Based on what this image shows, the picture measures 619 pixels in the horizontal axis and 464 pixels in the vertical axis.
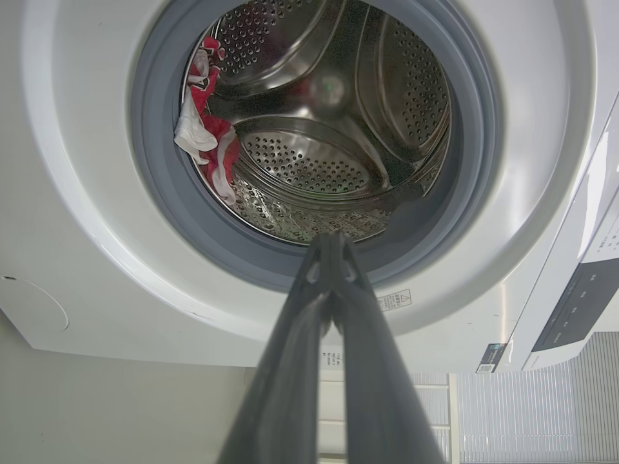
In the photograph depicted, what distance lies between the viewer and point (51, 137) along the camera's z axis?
1.032ft

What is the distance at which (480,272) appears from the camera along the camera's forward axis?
1.142 feet

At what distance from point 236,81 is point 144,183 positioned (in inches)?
15.64

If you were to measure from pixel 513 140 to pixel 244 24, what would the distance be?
551 mm

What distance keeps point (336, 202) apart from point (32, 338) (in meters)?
0.594

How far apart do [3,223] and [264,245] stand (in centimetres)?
29.3

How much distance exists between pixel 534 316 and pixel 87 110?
1.757ft

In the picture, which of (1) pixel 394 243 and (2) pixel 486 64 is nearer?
(2) pixel 486 64

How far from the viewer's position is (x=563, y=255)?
31.2 centimetres

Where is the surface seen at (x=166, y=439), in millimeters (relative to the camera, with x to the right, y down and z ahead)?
(-409, 598, 938)

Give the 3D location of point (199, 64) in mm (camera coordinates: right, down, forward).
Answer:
(-153, -234, 445)

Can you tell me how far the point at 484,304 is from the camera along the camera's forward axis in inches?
14.05

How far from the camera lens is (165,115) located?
1.040ft

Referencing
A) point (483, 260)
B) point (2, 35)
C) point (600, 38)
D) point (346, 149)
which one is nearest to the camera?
point (600, 38)

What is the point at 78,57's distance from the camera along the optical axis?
0.279 meters

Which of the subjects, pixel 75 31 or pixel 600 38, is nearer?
pixel 600 38

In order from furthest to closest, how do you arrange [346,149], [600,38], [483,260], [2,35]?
[346,149]
[483,260]
[2,35]
[600,38]

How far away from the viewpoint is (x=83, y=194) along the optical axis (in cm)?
35.3

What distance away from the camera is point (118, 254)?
0.384m

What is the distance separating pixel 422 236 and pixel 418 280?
62mm

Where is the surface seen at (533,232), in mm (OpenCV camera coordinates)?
(229, 1, 303)

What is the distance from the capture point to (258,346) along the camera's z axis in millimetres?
440

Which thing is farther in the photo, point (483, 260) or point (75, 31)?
point (483, 260)
